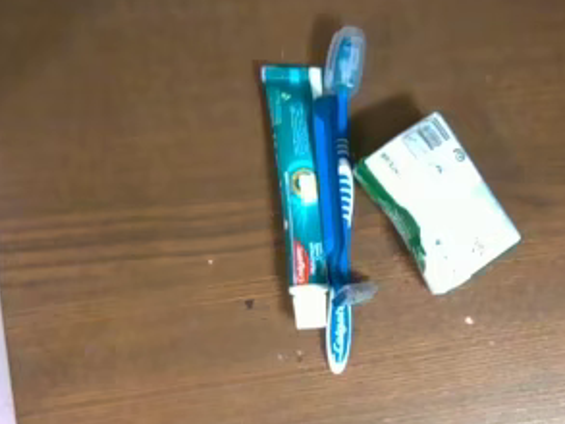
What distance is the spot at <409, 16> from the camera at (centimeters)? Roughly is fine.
37
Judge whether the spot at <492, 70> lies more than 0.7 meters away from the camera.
nope
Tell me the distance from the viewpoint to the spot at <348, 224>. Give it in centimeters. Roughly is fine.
34
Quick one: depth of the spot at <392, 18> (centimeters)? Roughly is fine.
37
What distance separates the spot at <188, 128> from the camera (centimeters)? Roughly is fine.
36
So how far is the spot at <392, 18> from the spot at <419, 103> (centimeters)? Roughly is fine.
5
